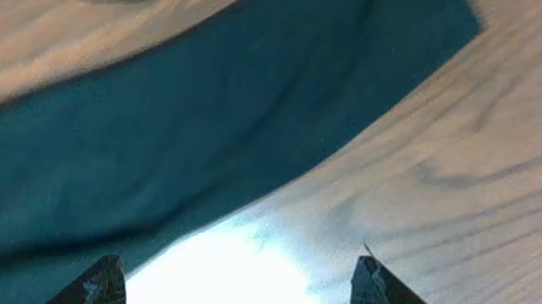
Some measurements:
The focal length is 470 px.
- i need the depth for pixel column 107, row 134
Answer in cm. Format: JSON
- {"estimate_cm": 34.3}
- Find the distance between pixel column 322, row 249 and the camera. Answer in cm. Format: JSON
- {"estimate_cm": 36.3}
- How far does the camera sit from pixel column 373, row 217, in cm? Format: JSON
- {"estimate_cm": 36.2}
